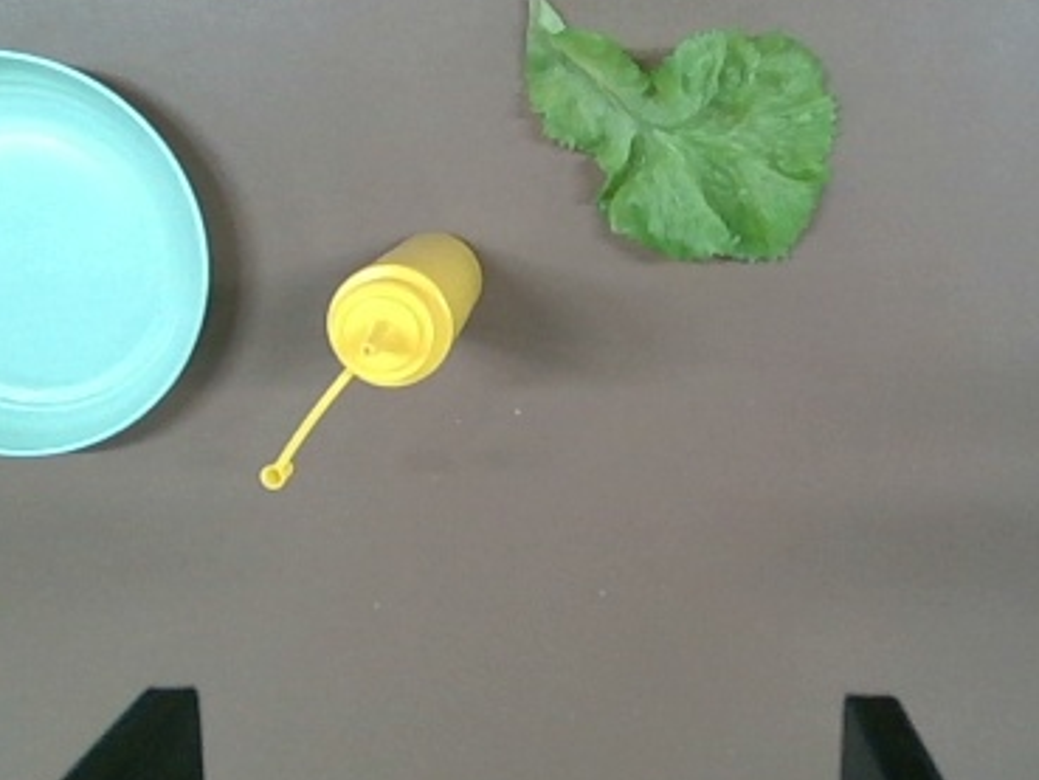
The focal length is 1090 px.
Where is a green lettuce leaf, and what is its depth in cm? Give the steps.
Position in the image: (713, 147)
Edges: (542, 116), (829, 162)
Size in pixels = sqrt((829 - 542)**2 + (162 - 116)**2) = 291 px
Physical size ~ 14.2 cm
Distance = focal length * physical size / size in pixels = 1090 * 14.2 / 291 = 53.2 cm
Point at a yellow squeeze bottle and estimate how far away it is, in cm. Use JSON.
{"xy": [401, 311], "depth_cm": 40.1}
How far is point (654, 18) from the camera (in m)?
0.528
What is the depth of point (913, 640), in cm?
59.0
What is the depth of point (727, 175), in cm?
53.3
